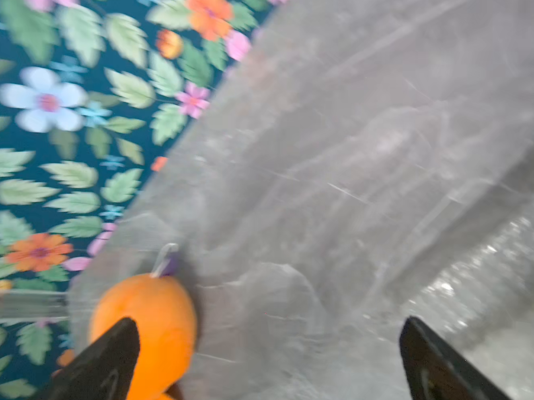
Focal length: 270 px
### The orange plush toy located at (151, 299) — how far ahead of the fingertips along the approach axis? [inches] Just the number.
6

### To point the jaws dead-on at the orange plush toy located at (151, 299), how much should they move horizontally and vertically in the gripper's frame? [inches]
left 5, then down 6

